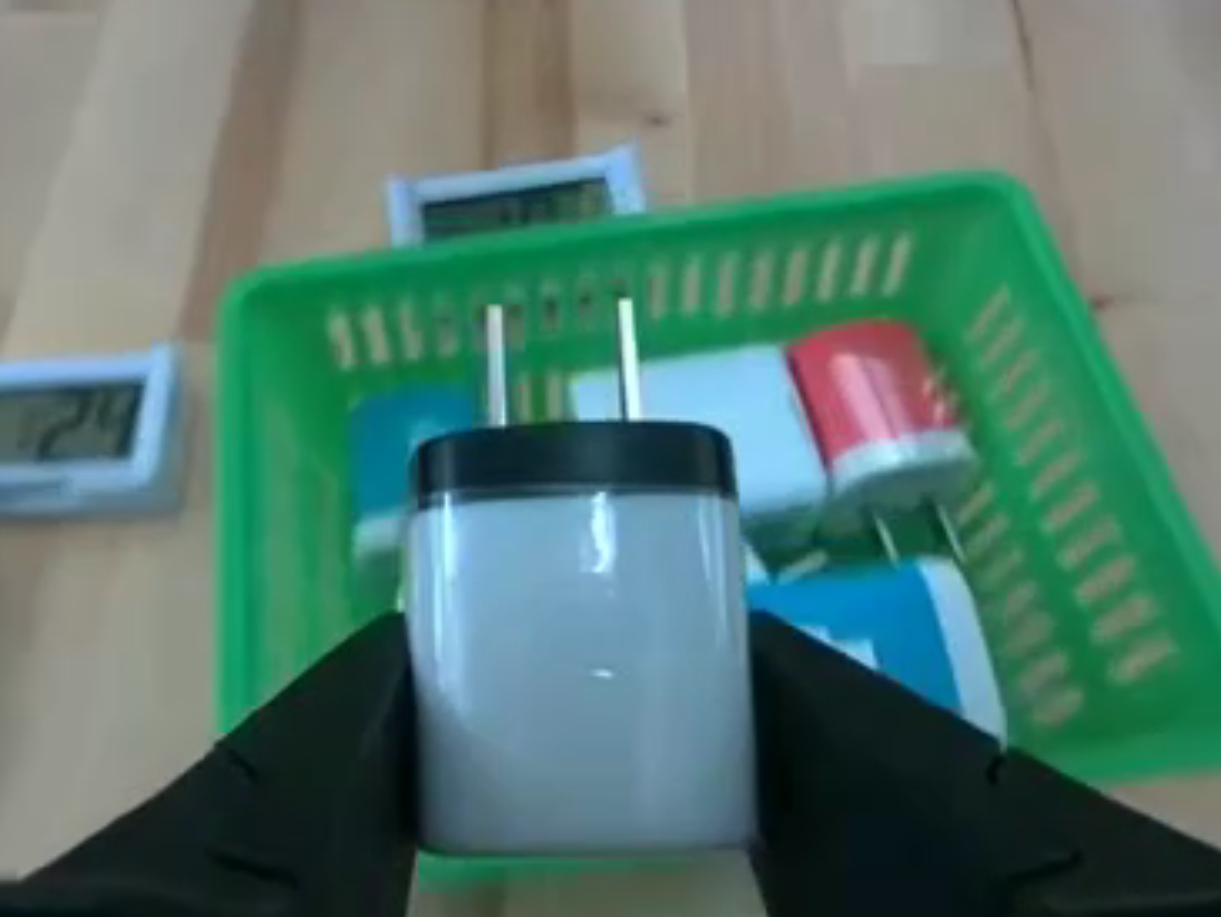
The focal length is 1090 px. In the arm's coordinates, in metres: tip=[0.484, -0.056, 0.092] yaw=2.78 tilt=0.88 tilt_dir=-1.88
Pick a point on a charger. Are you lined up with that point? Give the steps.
Charger: at (580, 640)
Where the gripper would land, going straight down: (581, 653)
Gap right in the image ≈ 0.000 m
Gap up in the image ≈ -0.008 m
Image right, in the arm's axes = (cos(yaw), sin(yaw)) = (cos(2.78), sin(2.78)) = (-0.935, 0.354)
Image up, in the arm's axes = (-sin(yaw), cos(yaw)) = (-0.354, -0.935)
Move = gap right × image right + gap up × image up = 0.000 × (-0.935, 0.354) + (-0.008) × (-0.354, -0.935) = (0.003, 0.007) m
Target = tip + move = (0.484, -0.056) + (0.003, 0.007) = (0.487, -0.049) m
Distance to move = √(0.003² + 0.007²) = 0.008 m
Lined up (within 0.02 m)? 0.008 < 0.02, so yes
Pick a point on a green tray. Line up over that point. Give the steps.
Green tray: at (1142, 627)
Where the gripper would land, going straight down: (581, 653)
Gap right in the image ≈ 0.089 m
Gap up in the image ≈ 0.024 m
Image right, in the arm's axes = (cos(yaw), sin(yaw)) = (cos(2.78), sin(2.78)) = (-0.935, 0.354)
Image up, in the arm's axes = (-sin(yaw), cos(yaw)) = (-0.354, -0.935)
Move = gap right × image right + gap up × image up = 0.089 × (-0.935, 0.354) + 0.024 × (-0.354, -0.935) = (-0.092, 0.009) m
Target = tip + move = (0.484, -0.056) + (-0.092, 0.009) = (0.392, -0.047) m
Distance to move = √((-0.092)² + 0.009²) = 0.092 m
Lined up already (within 0.02 m)? 0.092 ≥ 0.02, so no
